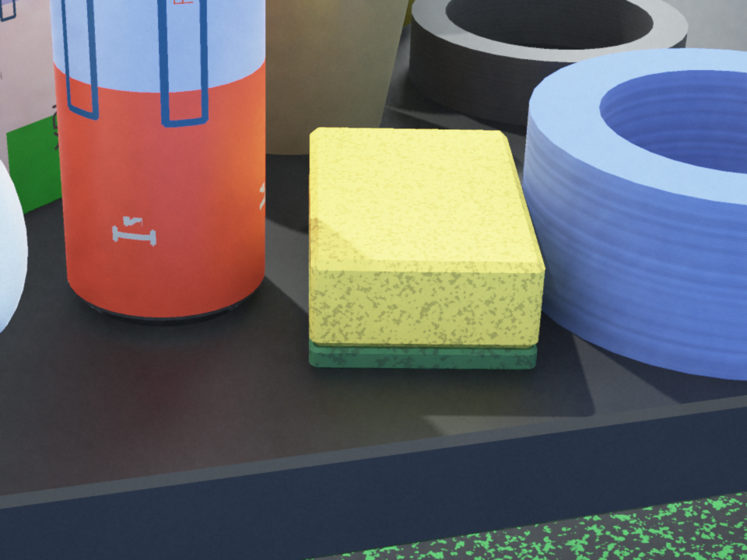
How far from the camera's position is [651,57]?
46.2 cm

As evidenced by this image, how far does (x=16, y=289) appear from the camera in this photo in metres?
0.338

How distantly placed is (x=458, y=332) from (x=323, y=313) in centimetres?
3.4

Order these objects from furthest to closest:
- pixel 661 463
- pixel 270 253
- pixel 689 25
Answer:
pixel 689 25
pixel 270 253
pixel 661 463

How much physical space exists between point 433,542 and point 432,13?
90.7 cm

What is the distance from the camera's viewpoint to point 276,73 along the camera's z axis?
0.492m

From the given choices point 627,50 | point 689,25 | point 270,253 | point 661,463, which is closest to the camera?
point 661,463

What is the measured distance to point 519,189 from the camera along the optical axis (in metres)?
0.420

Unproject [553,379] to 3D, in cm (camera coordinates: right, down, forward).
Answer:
(4.5, 2.5, 39.0)

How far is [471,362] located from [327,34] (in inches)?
5.57

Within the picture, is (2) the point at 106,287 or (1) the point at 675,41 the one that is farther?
(1) the point at 675,41

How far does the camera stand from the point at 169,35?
367 millimetres

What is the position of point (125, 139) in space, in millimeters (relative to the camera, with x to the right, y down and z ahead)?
(-60, -34, 379)

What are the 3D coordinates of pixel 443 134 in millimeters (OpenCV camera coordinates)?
(20, -42, 451)

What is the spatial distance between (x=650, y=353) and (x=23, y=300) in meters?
0.165

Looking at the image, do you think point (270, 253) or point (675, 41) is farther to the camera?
point (675, 41)

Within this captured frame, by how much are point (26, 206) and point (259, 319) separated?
0.308ft

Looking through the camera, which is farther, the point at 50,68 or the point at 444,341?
the point at 50,68

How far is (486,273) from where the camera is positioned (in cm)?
37.9

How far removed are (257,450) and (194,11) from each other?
4.07 inches

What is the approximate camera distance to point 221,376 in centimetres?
38.6

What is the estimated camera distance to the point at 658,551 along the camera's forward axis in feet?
4.633

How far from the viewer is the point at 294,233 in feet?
1.504
